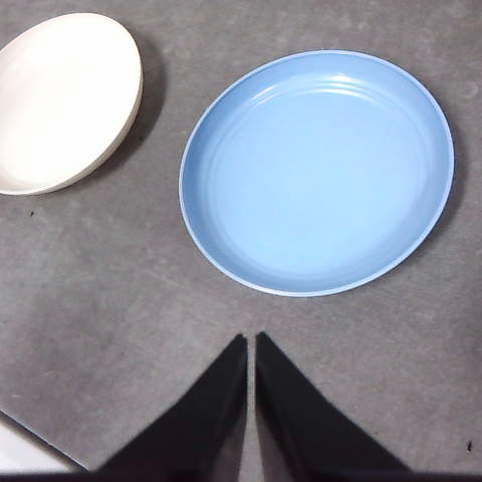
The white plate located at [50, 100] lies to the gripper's left.
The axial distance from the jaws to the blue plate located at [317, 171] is 24 centimeters.
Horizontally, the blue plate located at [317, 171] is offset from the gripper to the right.
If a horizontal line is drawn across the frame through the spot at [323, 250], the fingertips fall below it.
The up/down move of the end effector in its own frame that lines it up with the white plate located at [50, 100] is 4 centimeters up.
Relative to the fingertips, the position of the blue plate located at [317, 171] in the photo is higher.
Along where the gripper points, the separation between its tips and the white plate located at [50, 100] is 37 centimeters.
